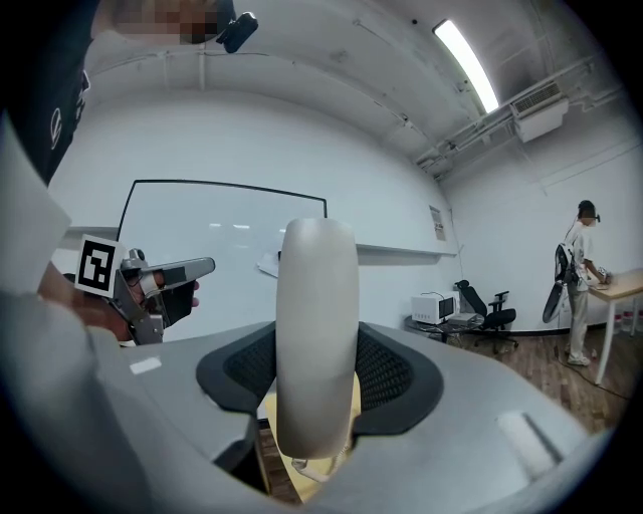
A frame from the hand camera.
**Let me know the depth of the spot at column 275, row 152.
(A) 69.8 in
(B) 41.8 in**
(B) 41.8 in

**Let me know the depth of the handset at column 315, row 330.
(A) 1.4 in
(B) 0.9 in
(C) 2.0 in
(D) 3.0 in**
(D) 3.0 in

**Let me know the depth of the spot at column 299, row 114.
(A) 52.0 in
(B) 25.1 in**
(A) 52.0 in

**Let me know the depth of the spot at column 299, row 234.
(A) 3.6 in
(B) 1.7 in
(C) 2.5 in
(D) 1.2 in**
(A) 3.6 in

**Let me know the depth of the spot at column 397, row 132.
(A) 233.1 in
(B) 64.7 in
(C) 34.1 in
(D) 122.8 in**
(B) 64.7 in

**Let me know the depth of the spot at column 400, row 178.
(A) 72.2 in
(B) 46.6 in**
(A) 72.2 in

